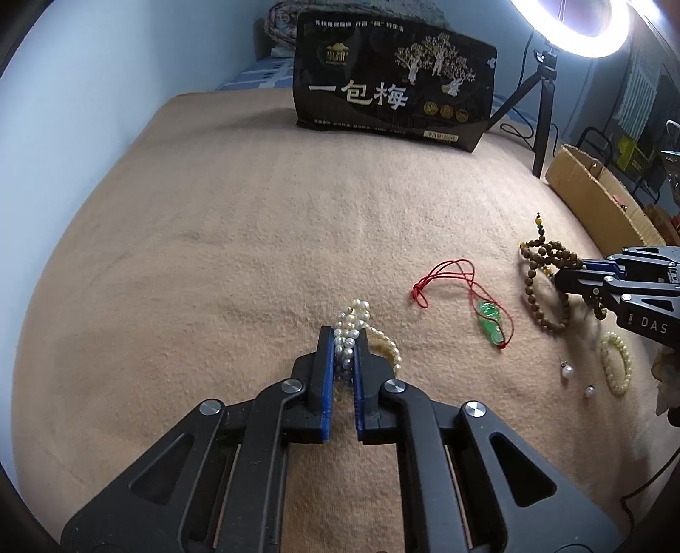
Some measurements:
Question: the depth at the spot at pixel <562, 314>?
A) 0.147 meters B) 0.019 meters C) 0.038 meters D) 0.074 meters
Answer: A

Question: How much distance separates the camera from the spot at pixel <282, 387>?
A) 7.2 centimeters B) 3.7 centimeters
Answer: A

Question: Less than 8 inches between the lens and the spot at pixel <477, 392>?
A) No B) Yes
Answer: B

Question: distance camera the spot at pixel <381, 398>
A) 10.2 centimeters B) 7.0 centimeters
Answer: B

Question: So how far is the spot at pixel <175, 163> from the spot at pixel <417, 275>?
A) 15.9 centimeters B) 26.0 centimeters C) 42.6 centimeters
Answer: B

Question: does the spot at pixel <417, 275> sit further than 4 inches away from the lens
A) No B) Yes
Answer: B

